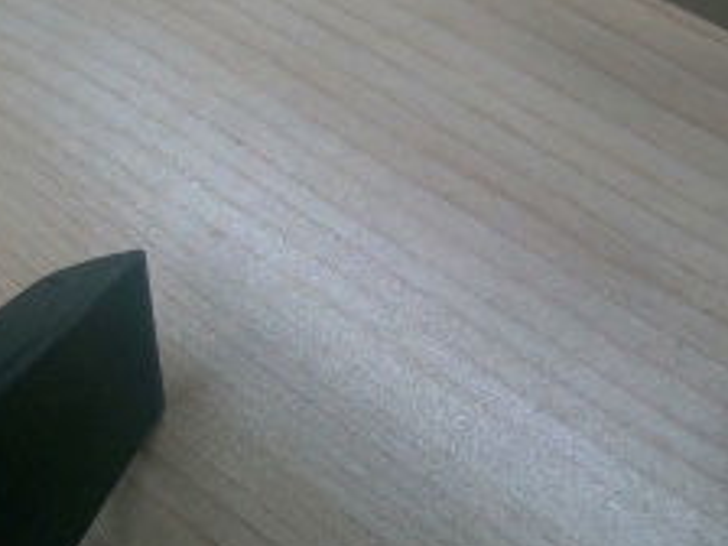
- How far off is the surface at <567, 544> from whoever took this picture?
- Around 7.0 centimetres
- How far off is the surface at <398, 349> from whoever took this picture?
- Around 8.0 centimetres
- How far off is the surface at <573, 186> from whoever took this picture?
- Around 8.5 centimetres
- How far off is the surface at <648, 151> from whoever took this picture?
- Around 8.6 centimetres
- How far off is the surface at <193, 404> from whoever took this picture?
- Around 8.0 centimetres
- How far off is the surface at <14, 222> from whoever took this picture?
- Around 9.3 centimetres
